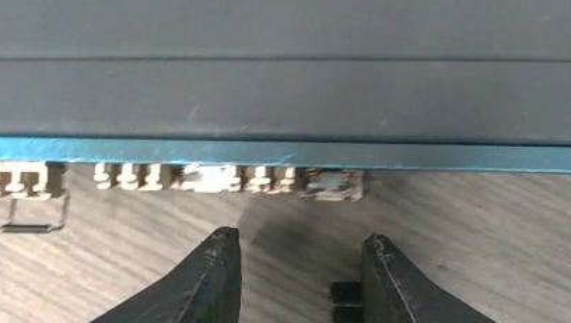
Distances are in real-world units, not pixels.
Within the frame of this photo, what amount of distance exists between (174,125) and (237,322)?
56mm

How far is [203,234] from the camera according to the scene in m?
0.16

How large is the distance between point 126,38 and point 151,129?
0.064 feet

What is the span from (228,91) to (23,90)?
0.141ft

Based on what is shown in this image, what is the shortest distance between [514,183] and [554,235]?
0.054 feet

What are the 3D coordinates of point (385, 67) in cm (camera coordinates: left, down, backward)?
(-1.9, -1.8, -11.6)

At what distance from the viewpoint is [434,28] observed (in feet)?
0.38

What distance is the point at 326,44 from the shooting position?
0.390 feet

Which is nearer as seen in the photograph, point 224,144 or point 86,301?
point 224,144

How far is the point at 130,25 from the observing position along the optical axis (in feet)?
0.41

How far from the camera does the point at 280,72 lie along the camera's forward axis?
0.12 m

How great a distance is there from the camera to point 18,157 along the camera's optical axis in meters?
0.13

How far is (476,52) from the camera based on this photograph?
114mm

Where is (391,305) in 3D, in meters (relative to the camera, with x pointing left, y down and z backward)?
(-0.017, 0.023, -0.096)

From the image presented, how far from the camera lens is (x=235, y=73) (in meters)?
0.12

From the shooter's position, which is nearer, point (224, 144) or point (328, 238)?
point (224, 144)

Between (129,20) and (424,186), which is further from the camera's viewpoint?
(424,186)

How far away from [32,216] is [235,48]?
0.08 m

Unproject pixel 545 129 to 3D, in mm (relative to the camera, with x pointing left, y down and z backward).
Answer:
(-49, -6, -111)

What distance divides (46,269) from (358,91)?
0.340 feet

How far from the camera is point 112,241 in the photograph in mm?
165
